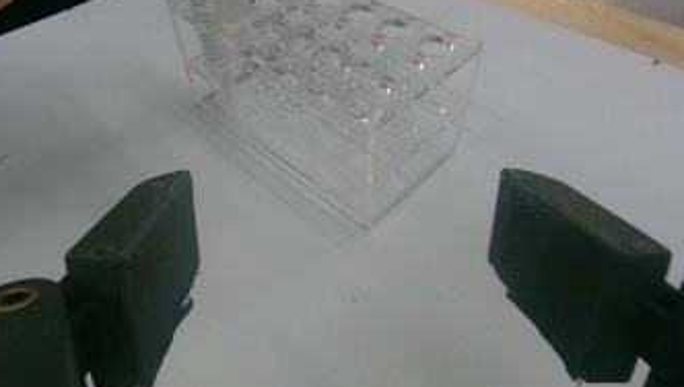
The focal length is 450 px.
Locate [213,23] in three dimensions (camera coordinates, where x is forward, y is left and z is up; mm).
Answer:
(234, 68, 90)

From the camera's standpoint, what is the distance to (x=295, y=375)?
0.604ft

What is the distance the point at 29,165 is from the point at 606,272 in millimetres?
299

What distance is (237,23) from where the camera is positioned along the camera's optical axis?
0.769 ft

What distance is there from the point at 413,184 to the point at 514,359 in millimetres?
101

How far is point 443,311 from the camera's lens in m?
0.20

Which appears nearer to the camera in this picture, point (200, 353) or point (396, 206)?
point (200, 353)

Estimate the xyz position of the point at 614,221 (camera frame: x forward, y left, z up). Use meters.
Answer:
(0.082, -0.048, -0.005)

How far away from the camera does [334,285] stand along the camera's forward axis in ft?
0.70

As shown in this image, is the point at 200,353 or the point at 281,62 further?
the point at 281,62

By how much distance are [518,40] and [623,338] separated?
31.7 cm

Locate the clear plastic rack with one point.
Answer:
(330,91)

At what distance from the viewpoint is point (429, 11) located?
378 mm

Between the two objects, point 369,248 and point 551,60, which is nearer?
point 369,248

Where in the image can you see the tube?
[209, 3]

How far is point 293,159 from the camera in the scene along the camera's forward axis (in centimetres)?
26.4

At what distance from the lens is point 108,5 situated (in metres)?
0.39

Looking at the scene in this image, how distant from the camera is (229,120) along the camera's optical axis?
0.29 meters

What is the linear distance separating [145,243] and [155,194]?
1.5cm
